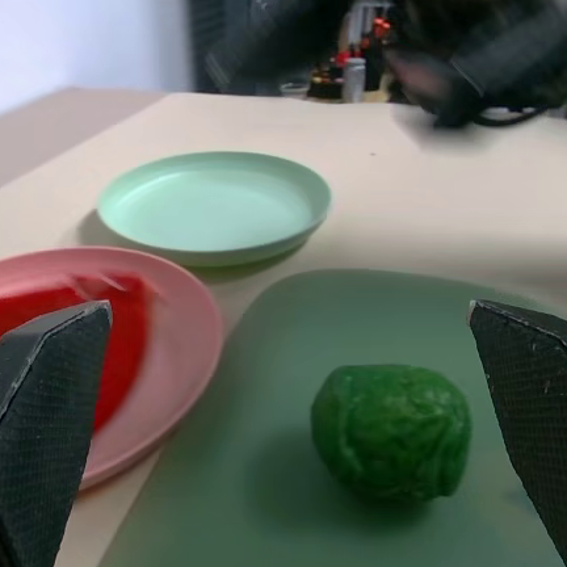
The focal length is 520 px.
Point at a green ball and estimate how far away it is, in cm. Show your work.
Pixel: (393, 425)
Edges: (313, 433), (470, 433)
Size in pixels = 470 - 313 = 157 px
True size ≈ 5.8 cm
Distance = focal length × true size / size in pixels = 520 × 5.8 / 157 = 19.2 cm
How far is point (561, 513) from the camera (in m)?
0.073
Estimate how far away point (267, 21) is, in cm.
20.5
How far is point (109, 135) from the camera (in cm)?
65.6
